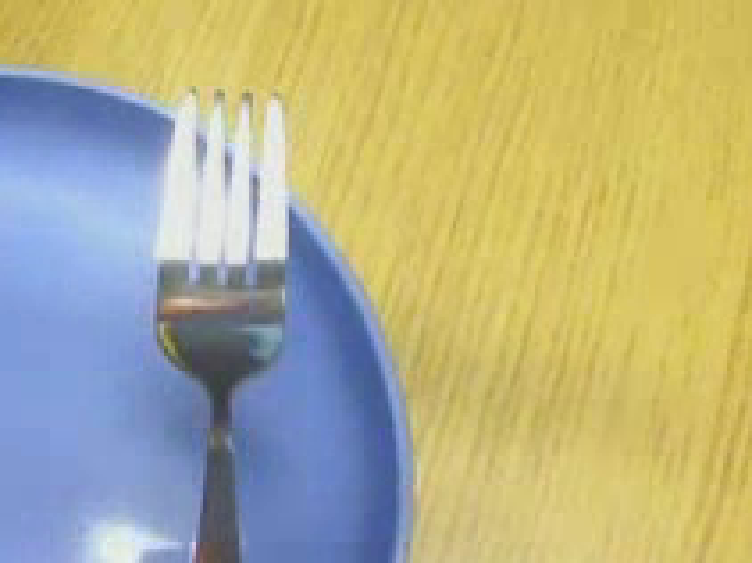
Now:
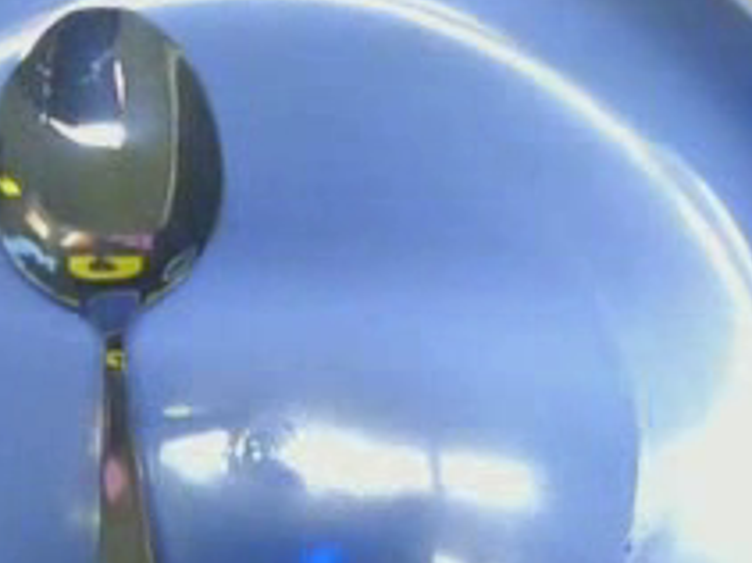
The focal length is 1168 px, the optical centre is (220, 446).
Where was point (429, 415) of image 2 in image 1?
[37, 491]
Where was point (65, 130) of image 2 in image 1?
out of view
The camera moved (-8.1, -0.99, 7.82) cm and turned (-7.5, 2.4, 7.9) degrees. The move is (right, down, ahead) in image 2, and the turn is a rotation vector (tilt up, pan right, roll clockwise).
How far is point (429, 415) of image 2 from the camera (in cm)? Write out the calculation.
Match in image 1: (37, 491)
Lens distortion: small
With the camera's turn undone = (37, 491) rotated by (7.5, -2.4, -7.9) degrees = (-16, 366)
Shift in x = -16 - 429 = -445 px
Pixels from centre = -16 - 220 = -236 px
Depth = (focal length * move right - pixels from centre * move ahead) / shift = (1168 * (-8.1) - (-236) * 7.82) / (-445) = (-9460.8 - (-1845.52)) / (-445) = -7615.28 / (-445) = 17.1 cm
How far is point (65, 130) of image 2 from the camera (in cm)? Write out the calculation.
Match in image 1: out of view, so can't triangulate
Depth by eye ≈ 16.0 cm
